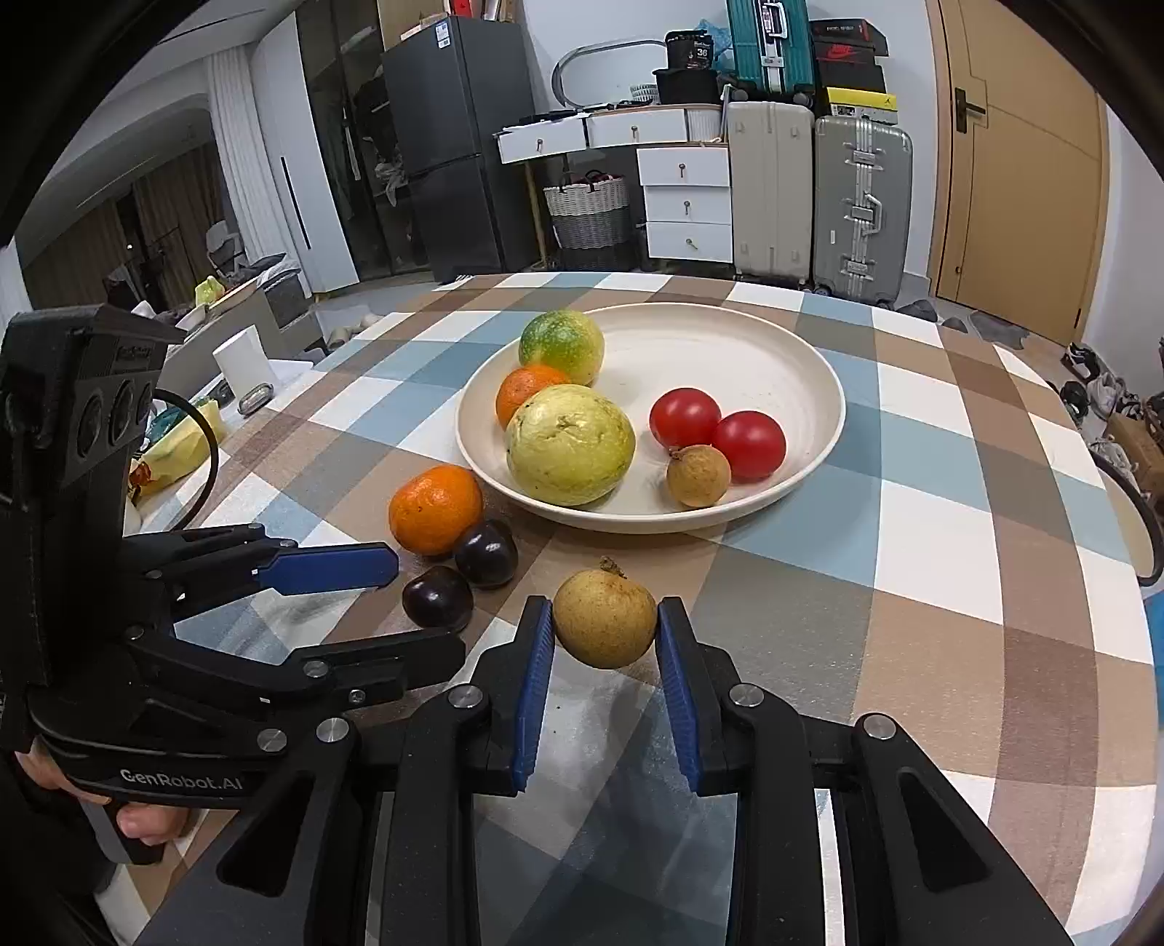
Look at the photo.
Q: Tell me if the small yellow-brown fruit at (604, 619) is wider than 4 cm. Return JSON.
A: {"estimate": false}
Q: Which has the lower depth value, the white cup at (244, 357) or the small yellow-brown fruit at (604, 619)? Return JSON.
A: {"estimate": "small yellow-brown fruit"}
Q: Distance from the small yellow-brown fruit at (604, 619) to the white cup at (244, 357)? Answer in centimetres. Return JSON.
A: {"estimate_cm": 78}
